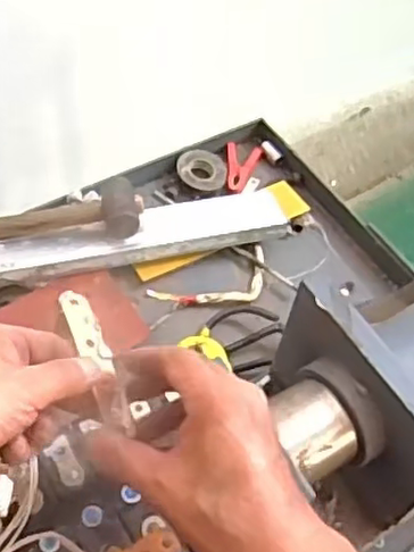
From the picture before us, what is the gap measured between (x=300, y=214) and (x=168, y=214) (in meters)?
0.19

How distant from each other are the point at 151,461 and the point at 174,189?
2.270 feet

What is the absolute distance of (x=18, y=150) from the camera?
4.895ft

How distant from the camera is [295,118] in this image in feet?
6.22

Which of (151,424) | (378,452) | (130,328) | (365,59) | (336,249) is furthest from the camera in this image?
(365,59)

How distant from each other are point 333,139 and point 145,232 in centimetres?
114.5

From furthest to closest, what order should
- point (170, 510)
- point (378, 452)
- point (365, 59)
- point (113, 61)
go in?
point (365, 59), point (113, 61), point (378, 452), point (170, 510)

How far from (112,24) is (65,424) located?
3.877 feet

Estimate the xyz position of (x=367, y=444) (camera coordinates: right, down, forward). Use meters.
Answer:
(0.141, 0.147, 0.649)

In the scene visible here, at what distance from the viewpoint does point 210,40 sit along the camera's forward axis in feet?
5.52

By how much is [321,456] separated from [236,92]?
50.99 inches

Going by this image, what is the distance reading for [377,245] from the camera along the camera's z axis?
3.338ft

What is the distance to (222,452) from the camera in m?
0.39

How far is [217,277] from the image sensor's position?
0.99 meters

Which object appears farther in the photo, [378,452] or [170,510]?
[378,452]

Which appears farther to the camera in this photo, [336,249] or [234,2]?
[234,2]

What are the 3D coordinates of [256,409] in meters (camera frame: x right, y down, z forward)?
(0.028, 0.074, 0.413)

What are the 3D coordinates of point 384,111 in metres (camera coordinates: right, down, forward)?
(0.507, -0.468, 2.043)

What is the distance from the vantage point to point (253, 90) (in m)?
1.79

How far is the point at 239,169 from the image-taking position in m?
1.09

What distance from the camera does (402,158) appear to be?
2122mm

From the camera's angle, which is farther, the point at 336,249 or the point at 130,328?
the point at 336,249

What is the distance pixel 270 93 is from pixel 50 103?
1.950ft
